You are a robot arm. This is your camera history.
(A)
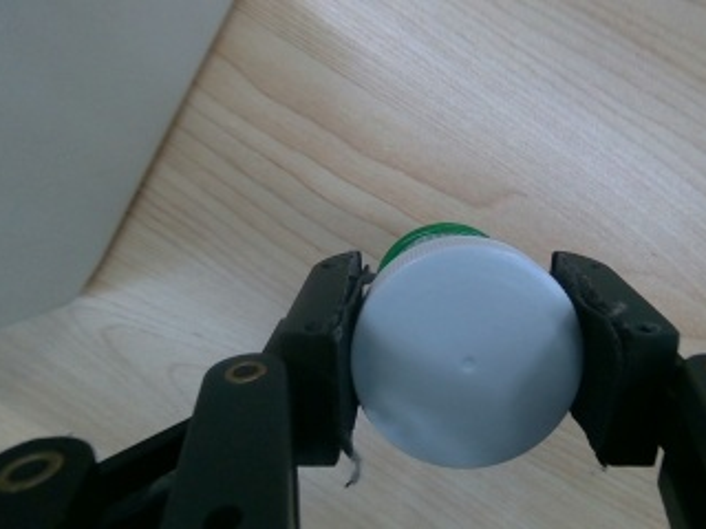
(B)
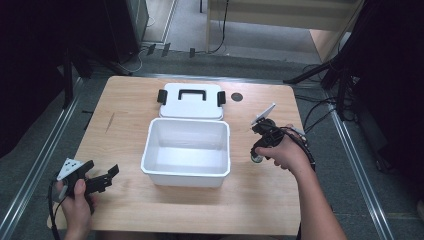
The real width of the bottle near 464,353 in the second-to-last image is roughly 4.0 cm.
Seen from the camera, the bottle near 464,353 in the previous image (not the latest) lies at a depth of 8.4 cm.
